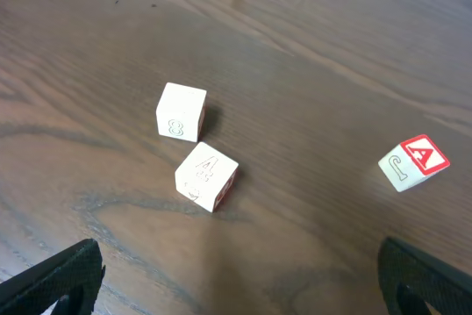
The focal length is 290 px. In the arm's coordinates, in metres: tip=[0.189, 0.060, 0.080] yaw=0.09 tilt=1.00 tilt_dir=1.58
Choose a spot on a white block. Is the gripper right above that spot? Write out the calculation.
White block: pixel (205, 172)
Where the gripper would land: (214, 294)
Offset right in the image: about -0.011 m
Offset up in the image: about 0.064 m
Image right, in the arm's axes = (cos(yaw), sin(yaw)) = (cos(0.09), sin(0.09)) = (0.996, 0.090)
Image up, in the arm's axes = (-sin(yaw), cos(yaw)) = (-0.090, 0.996)
Move = offset right * image right + offset up * image up = -0.011 * (0.996, 0.090) + 0.064 * (-0.090, 0.996) = (-0.017, 0.063) m
Goal = tip + move = (0.189, 0.060) + (-0.017, 0.063) = (0.172, 0.123) m
Distance to move = sqrt((-0.017)^2 + 0.063^2) = 0.065 m
Lined up (within 0.02 m)? 0.065 >= 0.02, so no
